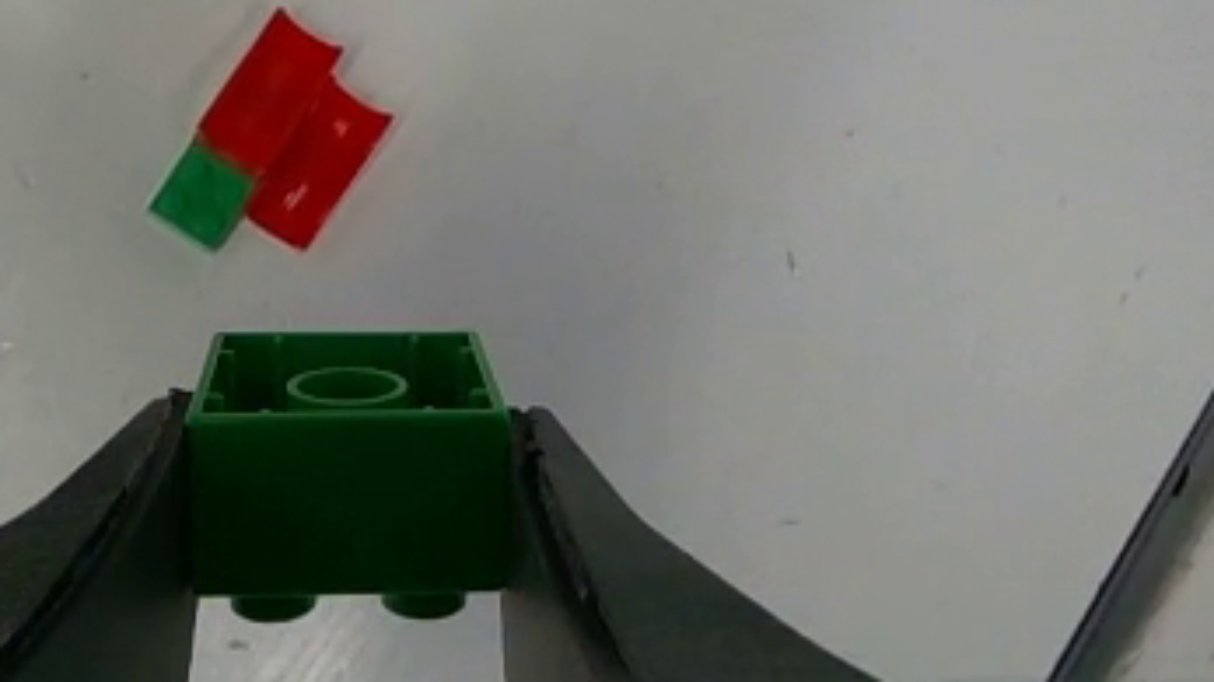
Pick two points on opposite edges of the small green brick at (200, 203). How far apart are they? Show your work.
Real size ~ 1.7 cm
Edge pixels: (182, 233), (227, 162)
Size in the image = sqrt((227 - 182)**2 + (233 - 162)**2) = 84 px
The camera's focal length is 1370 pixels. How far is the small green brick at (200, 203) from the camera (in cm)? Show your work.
Depth = focal length * real size / size in the image = 1370 * 1.7 / 84 = 27.7 cm
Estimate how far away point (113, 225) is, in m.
0.281
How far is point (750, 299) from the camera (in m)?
0.311
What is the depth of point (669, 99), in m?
0.309
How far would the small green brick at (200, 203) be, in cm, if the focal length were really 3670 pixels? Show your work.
Depth = focal length * real size / size in the image = 3670 * 1.7 / 84 = 74.3 cm
